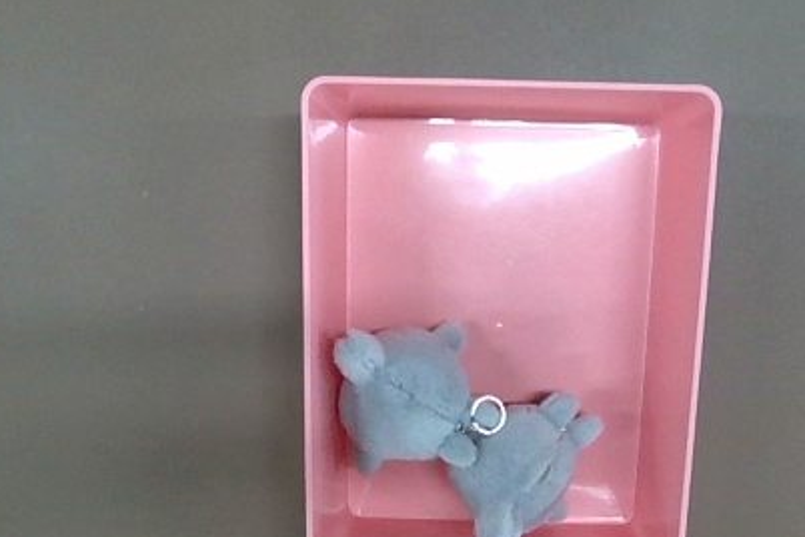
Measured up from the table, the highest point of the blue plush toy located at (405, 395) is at 7.8 cm.
